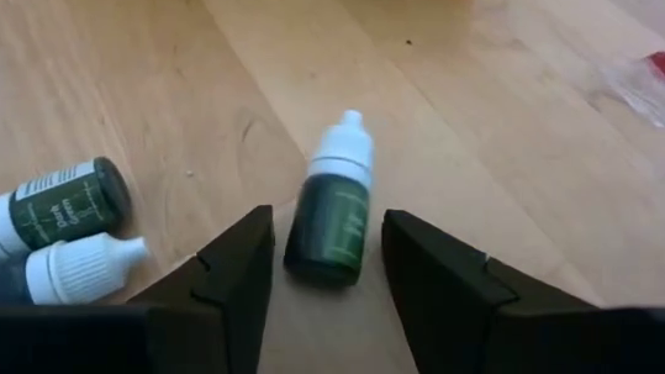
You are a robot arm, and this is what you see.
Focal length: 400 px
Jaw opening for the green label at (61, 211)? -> 2.1 centimetres
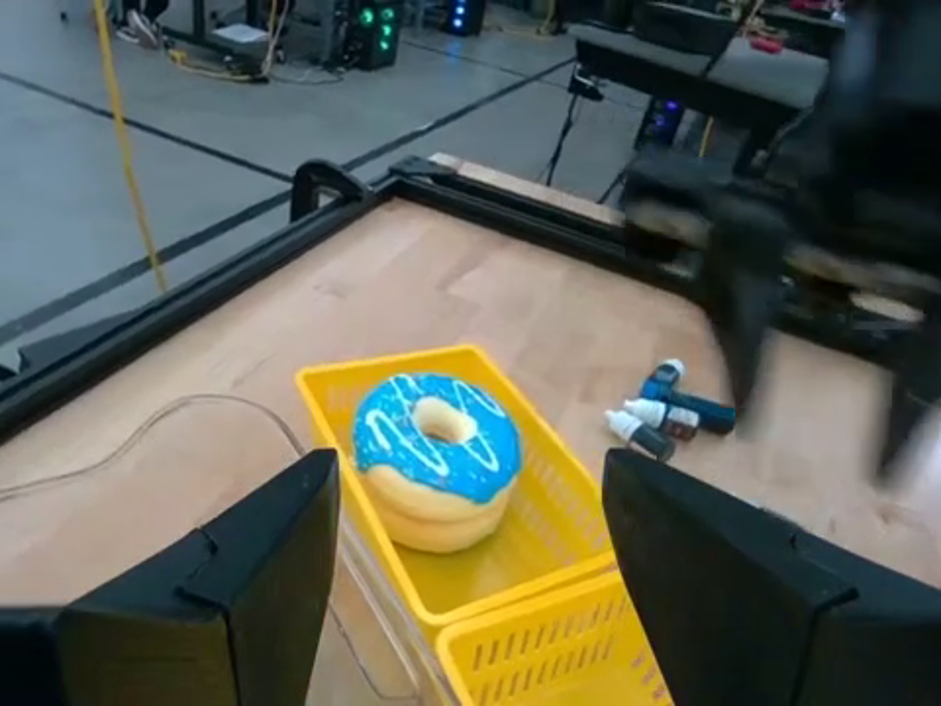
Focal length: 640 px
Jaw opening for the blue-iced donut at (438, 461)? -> 7.7 centimetres
